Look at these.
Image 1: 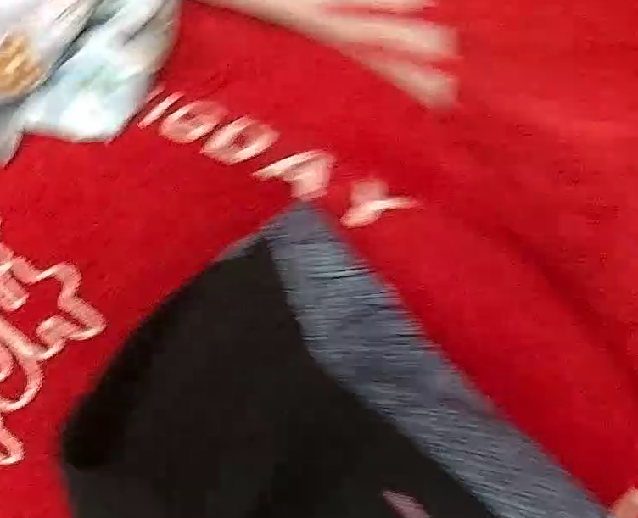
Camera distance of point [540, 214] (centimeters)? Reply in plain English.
24.0 centimetres.

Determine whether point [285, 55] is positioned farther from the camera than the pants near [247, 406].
yep

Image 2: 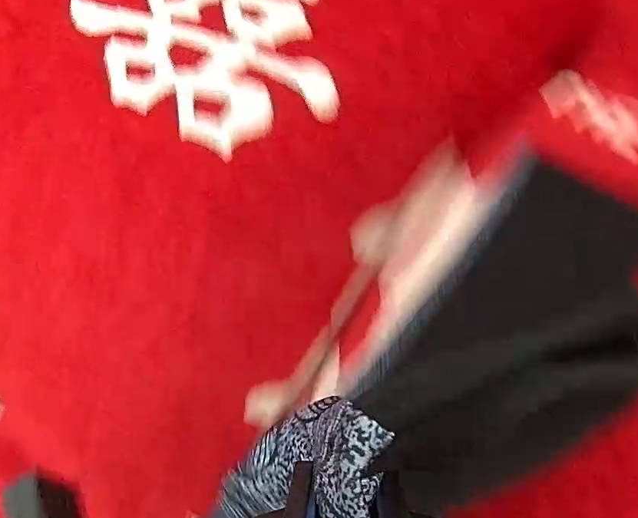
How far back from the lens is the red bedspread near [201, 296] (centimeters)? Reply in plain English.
I'd estimate 37.6 centimetres.

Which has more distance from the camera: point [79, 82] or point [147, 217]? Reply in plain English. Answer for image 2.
Point [147, 217], by depth.

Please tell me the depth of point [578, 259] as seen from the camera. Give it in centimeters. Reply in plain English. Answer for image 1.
It's roughly 22.9 centimetres from the lens.

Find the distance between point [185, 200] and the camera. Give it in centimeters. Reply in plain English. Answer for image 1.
Somewhere near 28.5 centimetres.

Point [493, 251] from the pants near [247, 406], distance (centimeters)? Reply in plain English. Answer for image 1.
I get 14.1 centimetres.

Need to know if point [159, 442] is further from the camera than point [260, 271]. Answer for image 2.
yep

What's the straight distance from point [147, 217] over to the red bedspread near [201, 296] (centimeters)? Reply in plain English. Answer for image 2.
~7.9 centimetres

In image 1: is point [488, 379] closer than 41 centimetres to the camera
yep

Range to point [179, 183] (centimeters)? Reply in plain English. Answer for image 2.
That's 33.1 centimetres.

